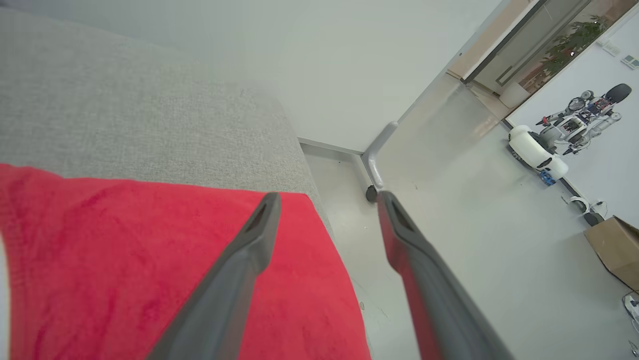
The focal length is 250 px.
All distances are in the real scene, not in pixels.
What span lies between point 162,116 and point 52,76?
8.4cm

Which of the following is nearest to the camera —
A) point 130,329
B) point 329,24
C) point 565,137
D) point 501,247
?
point 130,329

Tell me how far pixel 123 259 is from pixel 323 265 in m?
0.126

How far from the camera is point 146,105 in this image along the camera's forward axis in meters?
0.219

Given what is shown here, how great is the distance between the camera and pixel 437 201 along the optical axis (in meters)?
1.225

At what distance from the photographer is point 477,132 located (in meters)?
2.310

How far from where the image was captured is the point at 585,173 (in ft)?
7.692

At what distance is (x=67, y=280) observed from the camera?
0.359ft

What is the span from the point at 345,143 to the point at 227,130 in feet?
2.157

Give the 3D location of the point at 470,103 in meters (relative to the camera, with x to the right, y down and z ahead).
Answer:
(1.857, -0.920, 2.980)

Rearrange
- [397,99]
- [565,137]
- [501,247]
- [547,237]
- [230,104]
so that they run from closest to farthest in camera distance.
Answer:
[230,104]
[397,99]
[501,247]
[547,237]
[565,137]

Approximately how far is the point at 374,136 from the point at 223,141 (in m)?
0.710

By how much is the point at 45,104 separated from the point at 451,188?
5.023 ft

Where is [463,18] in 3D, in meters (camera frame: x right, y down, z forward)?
(0.357, -0.396, 0.594)

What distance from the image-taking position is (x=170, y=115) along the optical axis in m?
0.225

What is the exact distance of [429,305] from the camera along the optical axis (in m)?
0.064

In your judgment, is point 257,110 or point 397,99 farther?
point 397,99

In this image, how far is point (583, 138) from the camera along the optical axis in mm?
2249

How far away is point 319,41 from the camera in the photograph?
581mm

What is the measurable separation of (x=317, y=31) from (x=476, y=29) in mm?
420

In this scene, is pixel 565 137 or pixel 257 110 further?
pixel 565 137

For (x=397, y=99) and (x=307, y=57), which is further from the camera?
(x=397, y=99)

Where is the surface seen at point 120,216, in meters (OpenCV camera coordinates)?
(-0.113, 0.022, 0.137)
